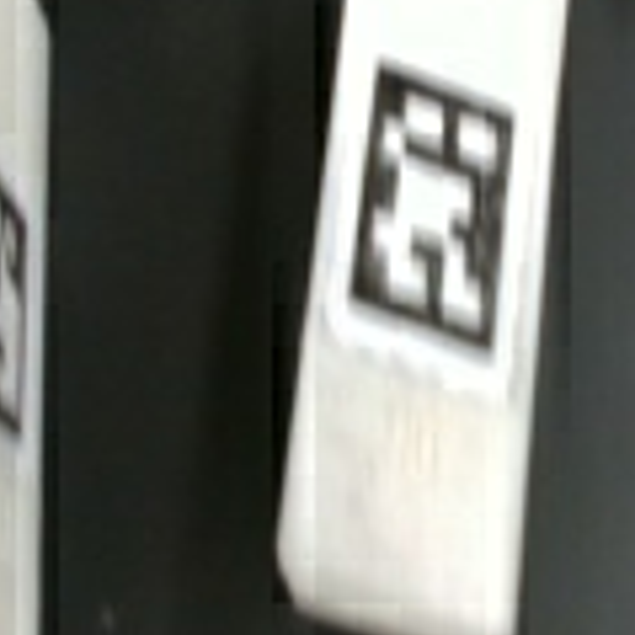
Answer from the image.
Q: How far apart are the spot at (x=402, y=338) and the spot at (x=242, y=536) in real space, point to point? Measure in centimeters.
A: 4.0 cm or so.
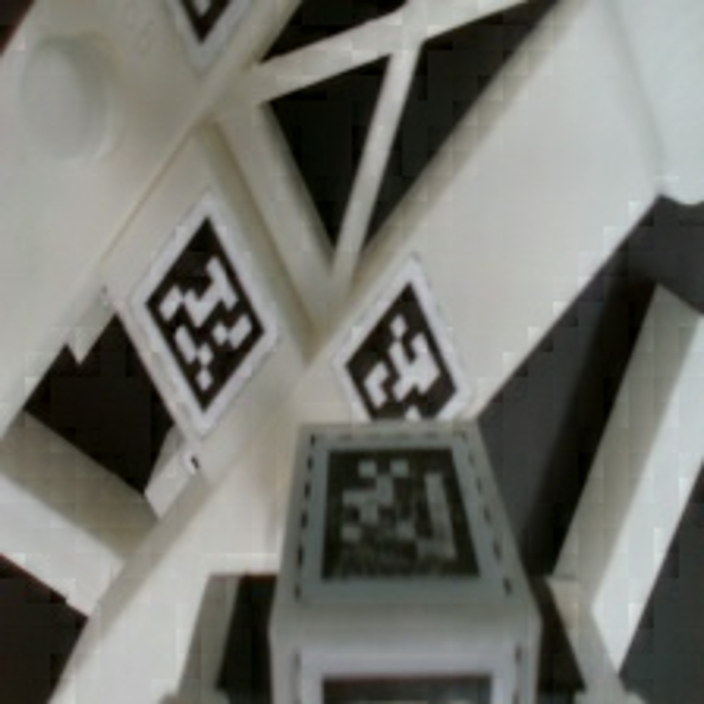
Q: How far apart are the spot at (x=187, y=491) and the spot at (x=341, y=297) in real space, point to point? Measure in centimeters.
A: 5.8 cm or so.
